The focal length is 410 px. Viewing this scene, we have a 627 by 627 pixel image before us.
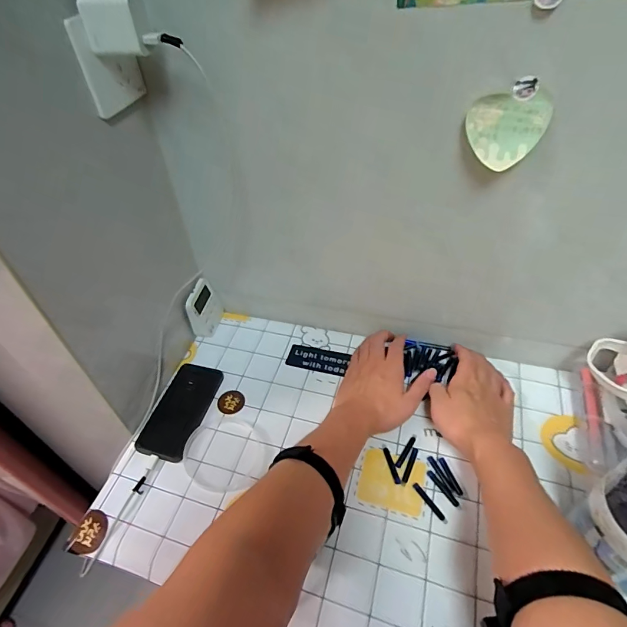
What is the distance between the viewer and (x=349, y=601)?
40.8 cm

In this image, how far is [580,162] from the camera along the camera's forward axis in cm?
43.5

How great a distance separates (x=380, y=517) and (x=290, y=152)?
461 millimetres

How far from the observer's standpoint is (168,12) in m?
0.433

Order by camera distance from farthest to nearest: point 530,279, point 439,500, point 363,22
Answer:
point 530,279 → point 439,500 → point 363,22

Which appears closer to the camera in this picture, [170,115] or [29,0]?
[29,0]

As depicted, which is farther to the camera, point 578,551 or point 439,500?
point 439,500

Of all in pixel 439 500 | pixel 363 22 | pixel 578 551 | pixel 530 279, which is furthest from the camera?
pixel 530 279

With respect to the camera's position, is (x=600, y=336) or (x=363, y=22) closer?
(x=363, y=22)

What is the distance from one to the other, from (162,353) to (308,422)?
0.239 metres

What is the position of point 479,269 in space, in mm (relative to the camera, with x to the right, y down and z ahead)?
(214, -56, 561)

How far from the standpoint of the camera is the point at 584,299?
1.770 feet

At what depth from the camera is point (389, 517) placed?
1.530ft

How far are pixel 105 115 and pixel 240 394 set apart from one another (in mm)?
392

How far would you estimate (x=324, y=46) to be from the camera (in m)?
0.429

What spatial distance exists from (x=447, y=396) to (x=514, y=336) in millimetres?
176

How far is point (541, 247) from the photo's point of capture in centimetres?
51.4

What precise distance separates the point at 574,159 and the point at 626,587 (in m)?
0.423

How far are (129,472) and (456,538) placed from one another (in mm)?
404

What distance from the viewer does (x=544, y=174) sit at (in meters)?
0.448

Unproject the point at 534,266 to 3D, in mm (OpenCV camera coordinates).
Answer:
(269, -55, 535)

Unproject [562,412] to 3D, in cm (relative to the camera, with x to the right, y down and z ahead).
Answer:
(32.4, 13.3, 56.2)

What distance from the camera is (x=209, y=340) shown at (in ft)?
2.211
